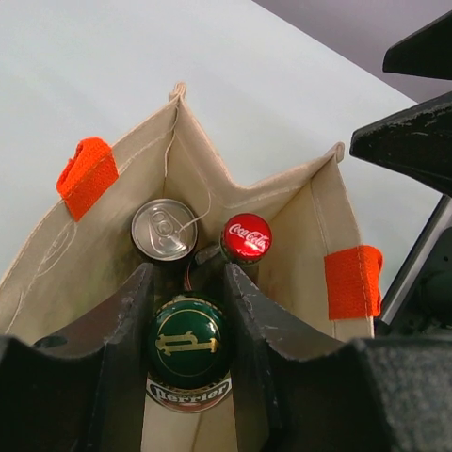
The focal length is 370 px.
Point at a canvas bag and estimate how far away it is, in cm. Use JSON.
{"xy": [76, 256], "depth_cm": 24.1}
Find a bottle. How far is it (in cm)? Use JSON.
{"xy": [189, 347], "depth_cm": 10.5}
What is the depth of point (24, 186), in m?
0.457
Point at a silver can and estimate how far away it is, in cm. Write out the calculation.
Position in the image: (160, 237)
Edge pixels: (131, 230), (197, 230)
Size in pixels = 197 - 131 = 66 px
True size: about 5.4 cm
Distance from the camera = focal length * true size / size in pixels = 370 * 5.4 / 66 = 30.3 cm
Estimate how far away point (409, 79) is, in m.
0.586
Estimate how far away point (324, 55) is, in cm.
56.6
